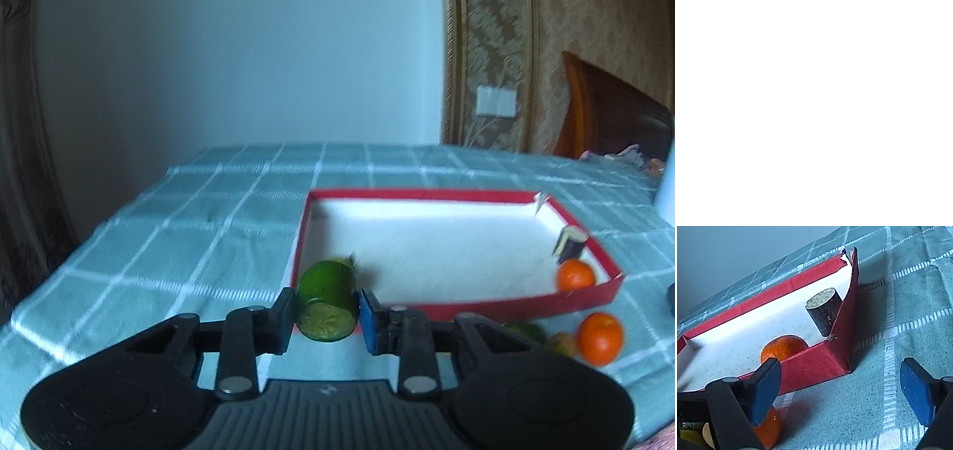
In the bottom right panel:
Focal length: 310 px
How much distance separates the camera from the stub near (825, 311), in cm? ~28.4 cm.
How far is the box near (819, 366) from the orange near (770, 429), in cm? ~6.2 cm.
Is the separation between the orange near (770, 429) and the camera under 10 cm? Nope.
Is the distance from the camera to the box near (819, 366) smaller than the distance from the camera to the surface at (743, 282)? Yep.
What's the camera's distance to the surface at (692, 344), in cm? ~49.4 cm.
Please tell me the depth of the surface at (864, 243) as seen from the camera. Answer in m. ~0.494 m.
